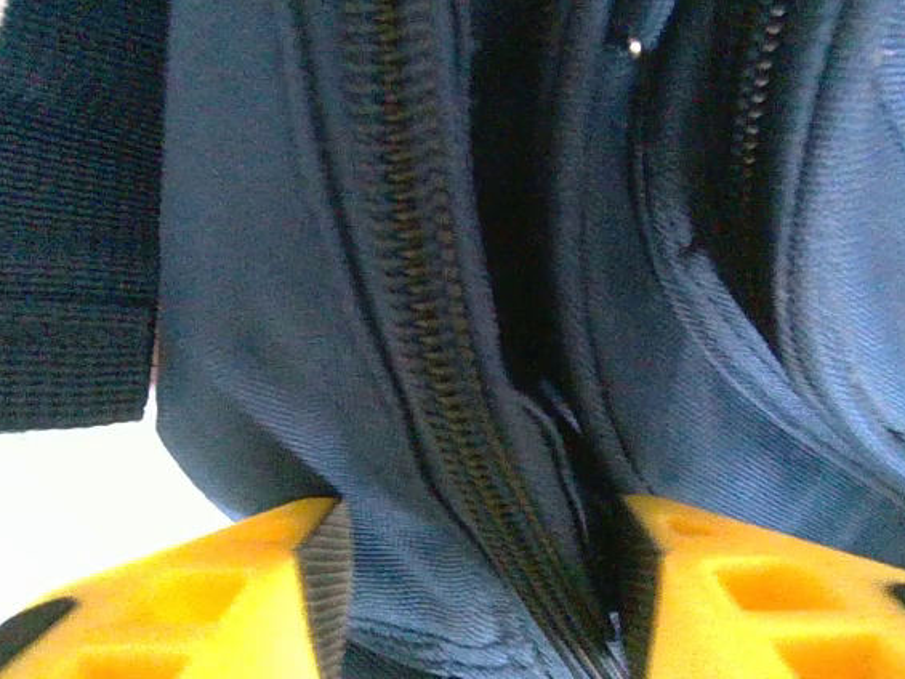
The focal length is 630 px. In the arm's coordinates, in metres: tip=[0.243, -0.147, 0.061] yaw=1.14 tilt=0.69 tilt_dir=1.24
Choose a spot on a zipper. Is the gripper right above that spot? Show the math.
Zipper: pixel (399, 130)
Spot straight below the gripper: (478, 523)
Offset right in the image ≈ -0.011 m
Offset up in the image ≈ 0.059 m
Image right, in the arm's axes = (cos(yaw), sin(yaw)) = (cos(1.14), sin(1.14)) = (0.418, 0.909)
Image up, in the arm's axes = (-sin(yaw), cos(yaw)) = (-0.909, 0.418)
Move = offset right × image right + offset up × image up = -0.011 × (0.418, 0.909) + 0.059 × (-0.909, 0.418) = (-0.058, 0.015) m
Goal = tip + move = (0.243, -0.147) + (-0.058, 0.015) = (0.185, -0.132) m
Distance to move = √((-0.058)² + 0.015²) = 0.060 m
Lined up (within 0.02 m)? 0.060 ≥ 0.02, so no
